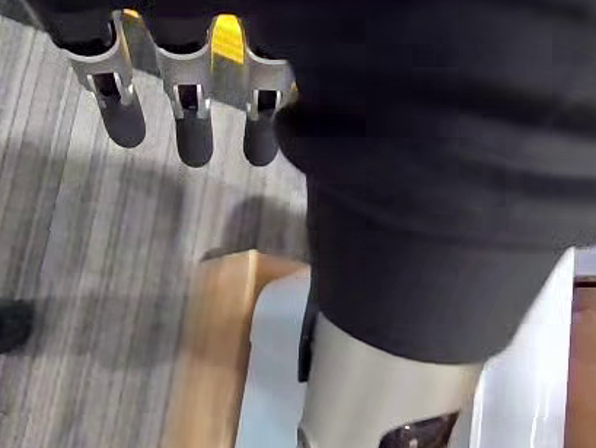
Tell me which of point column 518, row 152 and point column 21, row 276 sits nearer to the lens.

point column 518, row 152

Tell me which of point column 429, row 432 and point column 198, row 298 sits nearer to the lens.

point column 429, row 432

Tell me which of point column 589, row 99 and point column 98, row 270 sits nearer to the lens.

point column 589, row 99

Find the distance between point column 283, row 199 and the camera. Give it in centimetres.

roughly 66.2 cm

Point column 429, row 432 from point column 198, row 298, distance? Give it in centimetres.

roughly 51.3 cm

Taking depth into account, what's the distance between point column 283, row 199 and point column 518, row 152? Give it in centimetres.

roughly 60.1 cm

